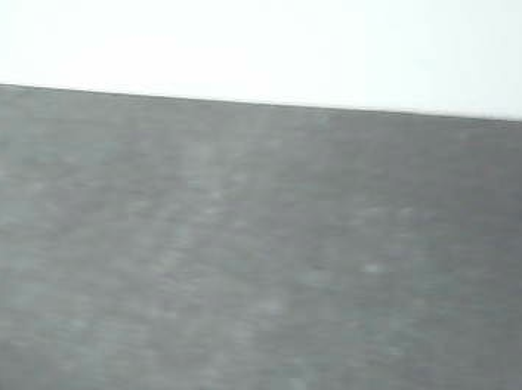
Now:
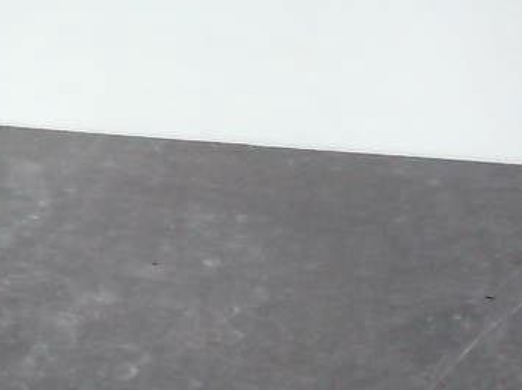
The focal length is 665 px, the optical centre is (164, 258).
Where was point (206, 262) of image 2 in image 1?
[368, 267]
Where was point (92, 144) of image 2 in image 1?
[258, 118]
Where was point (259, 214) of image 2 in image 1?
[423, 208]
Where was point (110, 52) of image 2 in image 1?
[277, 27]
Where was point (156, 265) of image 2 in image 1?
[319, 270]
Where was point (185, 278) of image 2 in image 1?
[347, 286]
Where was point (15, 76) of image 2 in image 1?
[186, 52]
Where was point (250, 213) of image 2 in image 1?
[414, 206]
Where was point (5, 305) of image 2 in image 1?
[189, 311]
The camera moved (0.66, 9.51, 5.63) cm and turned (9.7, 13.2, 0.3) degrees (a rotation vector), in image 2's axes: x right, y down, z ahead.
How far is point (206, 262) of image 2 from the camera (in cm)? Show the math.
In image 1: (368, 267)
Lens distortion: small
With the camera's turn undone = (368, 267) rotated by (-9.7, -13.2, -0.3) degrees = (211, 378)
Shift in y = 378 - 262 = 116 px
Pixels from centre = 378 - 258 = 120 px
Depth = (focal length · move down - pixels from centre · move ahead) / shift = (665 · 9.51 - 120 · 5.63) / 116 = (6324.15 - 675.6) / 116 = 5648.55 / 116 = 48.7 cm
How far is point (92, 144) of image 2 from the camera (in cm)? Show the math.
In image 1: (258, 118)
Lens distortion: small
With the camera's turn undone = (258, 118) rotated by (-9.7, -13.2, -0.3) degrees = (103, 233)
Shift in y = 233 - 144 = 89 px
Pixels from centre = 233 - 258 = -25 px
Depth = (focal length · move down - pixels from centre · move ahead) / shift = (665 · 9.51 - (-25) · 5.63) / 89 = (6324.15 - (-140.75)) / 89 = 6464.9 / 89 = 72.6 cm
